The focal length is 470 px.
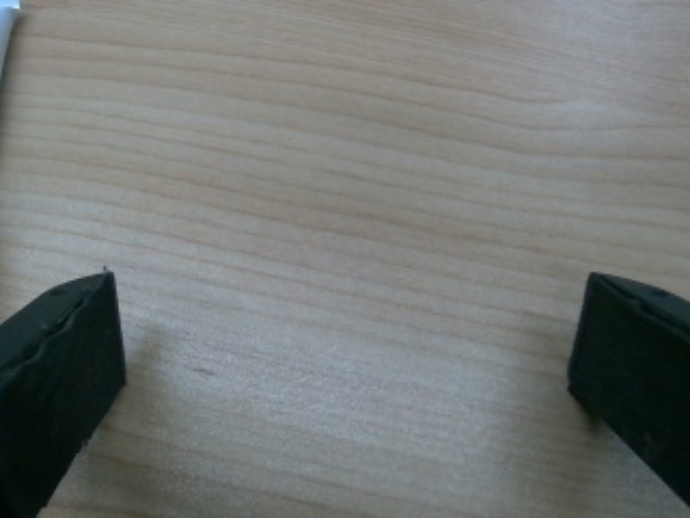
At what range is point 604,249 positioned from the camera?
117 mm

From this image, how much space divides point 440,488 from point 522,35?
0.132 m

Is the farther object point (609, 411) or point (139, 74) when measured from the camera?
point (139, 74)

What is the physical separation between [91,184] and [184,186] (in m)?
0.024

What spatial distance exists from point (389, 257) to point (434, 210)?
0.018m

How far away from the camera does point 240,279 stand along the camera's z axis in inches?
4.15

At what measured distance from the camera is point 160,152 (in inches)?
4.71

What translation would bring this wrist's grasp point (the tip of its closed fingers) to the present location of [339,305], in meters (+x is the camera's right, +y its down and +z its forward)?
(0.000, 0.004, -0.008)

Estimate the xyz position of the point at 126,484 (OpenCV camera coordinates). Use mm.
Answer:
(-41, 43, 85)

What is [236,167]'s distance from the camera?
11.9 centimetres

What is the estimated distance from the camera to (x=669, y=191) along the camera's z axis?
12.6 cm

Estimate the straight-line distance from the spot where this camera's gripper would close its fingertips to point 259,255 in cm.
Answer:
2.0

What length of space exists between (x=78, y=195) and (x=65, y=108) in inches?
1.22

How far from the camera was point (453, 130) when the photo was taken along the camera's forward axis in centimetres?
13.0

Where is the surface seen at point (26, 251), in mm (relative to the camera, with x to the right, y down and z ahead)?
(-75, -2, 104)

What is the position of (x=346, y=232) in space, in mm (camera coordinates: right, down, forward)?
(0, -6, 113)

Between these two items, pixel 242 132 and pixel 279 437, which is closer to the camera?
pixel 279 437

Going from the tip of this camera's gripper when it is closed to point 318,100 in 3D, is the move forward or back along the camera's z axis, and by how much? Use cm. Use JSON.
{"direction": "forward", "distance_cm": 1.9}

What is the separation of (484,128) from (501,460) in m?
0.084

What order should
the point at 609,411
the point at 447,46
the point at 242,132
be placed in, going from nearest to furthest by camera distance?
the point at 609,411 → the point at 242,132 → the point at 447,46

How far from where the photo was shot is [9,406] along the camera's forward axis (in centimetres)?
5.2

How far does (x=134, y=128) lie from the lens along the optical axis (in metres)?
0.123

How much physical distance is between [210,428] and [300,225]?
0.163 feet

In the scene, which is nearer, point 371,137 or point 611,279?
point 611,279

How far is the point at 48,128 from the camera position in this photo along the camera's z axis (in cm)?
12.1

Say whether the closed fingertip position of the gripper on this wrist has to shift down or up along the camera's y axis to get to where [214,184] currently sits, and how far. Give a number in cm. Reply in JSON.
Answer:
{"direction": "up", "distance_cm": 2.5}

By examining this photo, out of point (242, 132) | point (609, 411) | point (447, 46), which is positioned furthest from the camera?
point (447, 46)
